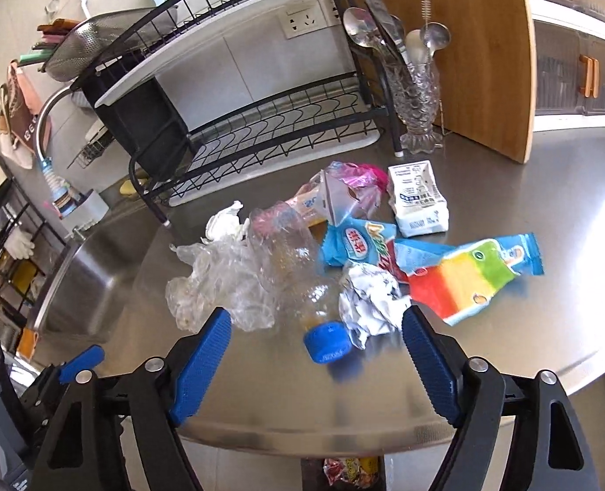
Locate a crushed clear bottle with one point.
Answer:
[291, 270]

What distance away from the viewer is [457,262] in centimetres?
17.3

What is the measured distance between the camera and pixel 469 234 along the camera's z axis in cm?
21.9

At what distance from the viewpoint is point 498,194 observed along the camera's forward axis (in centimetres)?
23.4

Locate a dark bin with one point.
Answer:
(343, 486)

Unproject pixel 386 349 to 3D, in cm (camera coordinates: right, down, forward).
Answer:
(6.1, 7.8, 18.3)

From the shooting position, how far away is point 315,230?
291 millimetres

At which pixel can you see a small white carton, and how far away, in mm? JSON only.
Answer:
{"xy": [418, 199], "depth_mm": 246}

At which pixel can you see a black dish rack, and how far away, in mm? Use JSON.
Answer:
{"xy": [249, 129], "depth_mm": 495}

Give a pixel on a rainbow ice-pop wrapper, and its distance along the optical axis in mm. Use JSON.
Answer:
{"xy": [468, 278], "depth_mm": 162}

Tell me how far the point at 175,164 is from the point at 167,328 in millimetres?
356

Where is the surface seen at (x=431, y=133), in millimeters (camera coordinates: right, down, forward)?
(174, -153, 315)

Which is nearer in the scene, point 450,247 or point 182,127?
point 450,247

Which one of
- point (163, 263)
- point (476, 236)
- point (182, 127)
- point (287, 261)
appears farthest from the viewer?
point (182, 127)

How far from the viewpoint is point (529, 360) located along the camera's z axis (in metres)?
0.129

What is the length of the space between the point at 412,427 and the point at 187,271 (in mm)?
301

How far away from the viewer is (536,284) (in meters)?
0.160

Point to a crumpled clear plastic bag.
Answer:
(214, 287)

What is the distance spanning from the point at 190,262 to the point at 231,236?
0.063 metres

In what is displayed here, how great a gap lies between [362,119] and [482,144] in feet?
0.578

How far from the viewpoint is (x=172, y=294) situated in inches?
10.74

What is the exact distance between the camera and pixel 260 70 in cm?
46.1

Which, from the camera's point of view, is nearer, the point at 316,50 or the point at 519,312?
the point at 519,312
